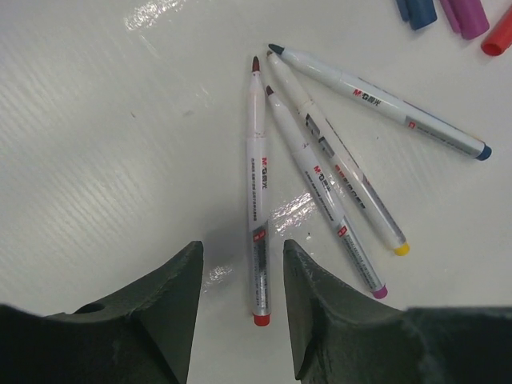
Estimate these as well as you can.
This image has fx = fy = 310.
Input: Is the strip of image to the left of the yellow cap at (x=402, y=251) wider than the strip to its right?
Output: Yes.
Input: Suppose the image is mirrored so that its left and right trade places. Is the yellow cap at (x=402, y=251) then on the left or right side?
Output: Left.
